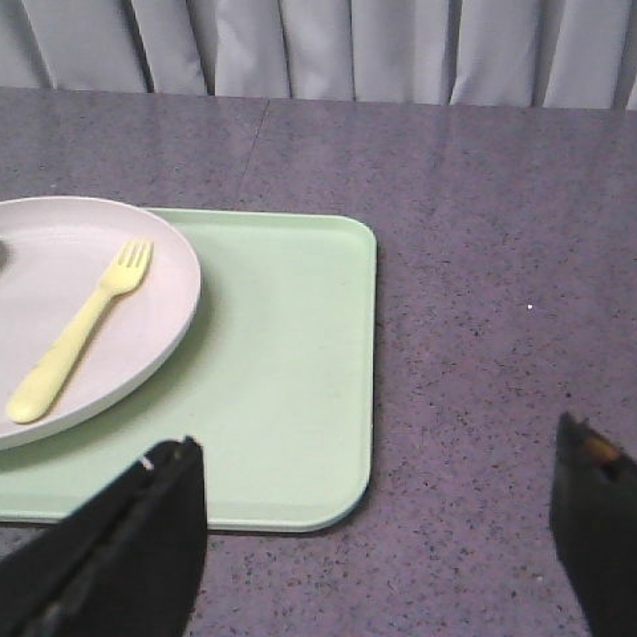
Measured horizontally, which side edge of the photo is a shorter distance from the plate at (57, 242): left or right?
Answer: left
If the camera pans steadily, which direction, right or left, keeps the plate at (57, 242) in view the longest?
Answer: left
